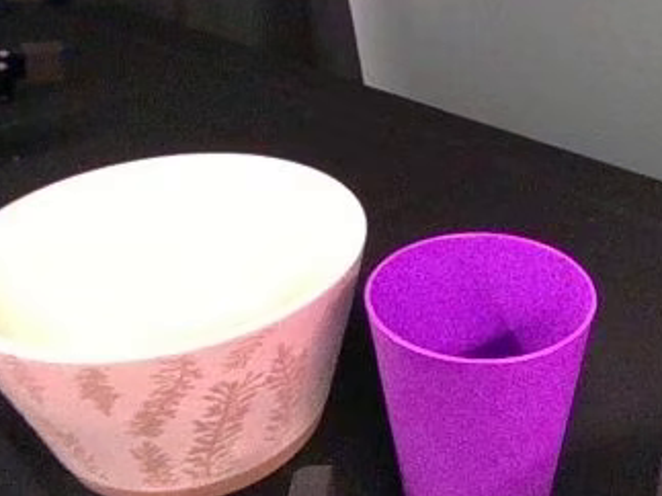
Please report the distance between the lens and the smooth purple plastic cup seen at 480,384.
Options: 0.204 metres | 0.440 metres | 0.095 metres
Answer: 0.204 metres
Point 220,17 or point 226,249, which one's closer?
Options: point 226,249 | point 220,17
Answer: point 226,249
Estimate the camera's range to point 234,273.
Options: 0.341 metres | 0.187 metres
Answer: 0.341 metres
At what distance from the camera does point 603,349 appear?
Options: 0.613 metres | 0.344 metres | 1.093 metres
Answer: 0.344 metres
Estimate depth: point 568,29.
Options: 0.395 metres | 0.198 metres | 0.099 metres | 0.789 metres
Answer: 0.789 metres
